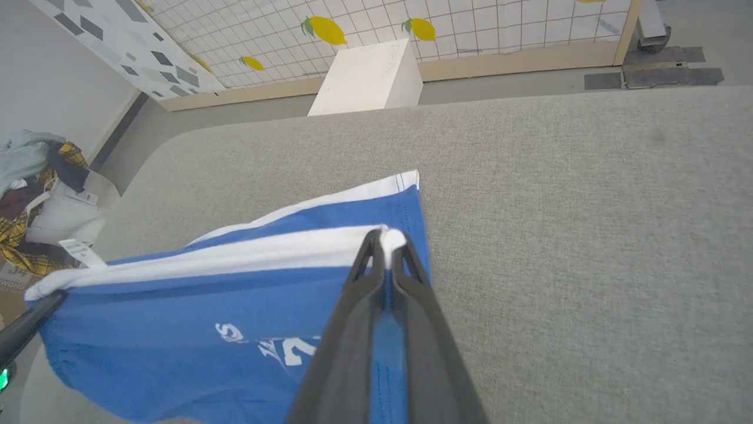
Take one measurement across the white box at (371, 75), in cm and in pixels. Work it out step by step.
Actual span ≈ 25.0 cm
Opposite edges: (324, 80), (418, 71)
Span in the image = √((418 - 324)² + (80 - 71)²) = 94 px
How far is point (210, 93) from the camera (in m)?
1.186
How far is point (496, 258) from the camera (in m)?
0.195
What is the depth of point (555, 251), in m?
0.184
